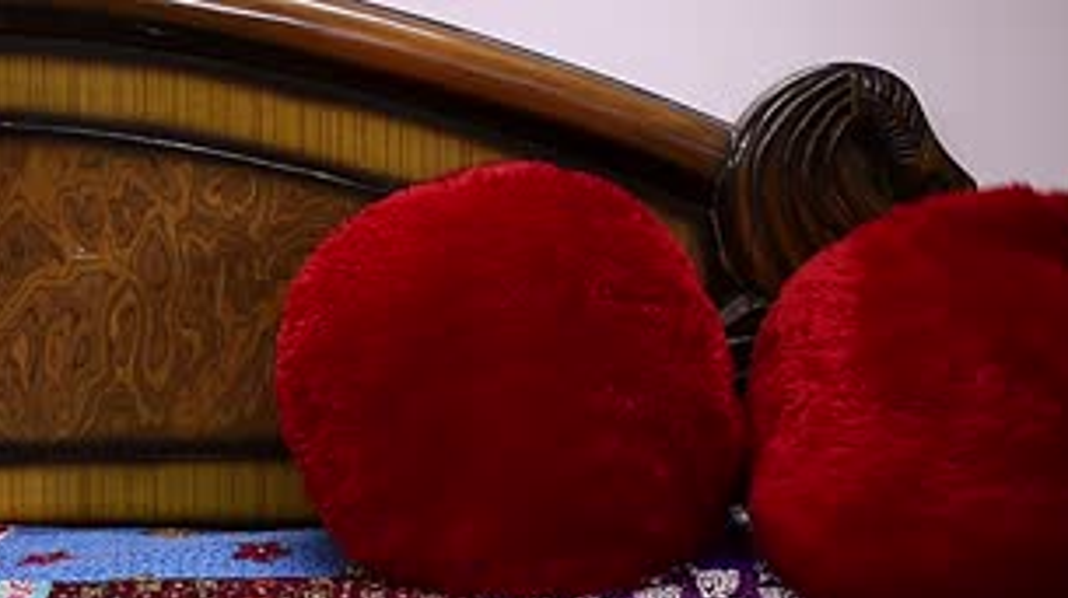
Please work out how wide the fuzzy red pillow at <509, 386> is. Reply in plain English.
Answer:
Approximately 40 cm.
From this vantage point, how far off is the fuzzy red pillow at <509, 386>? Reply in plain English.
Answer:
Around 208 cm.
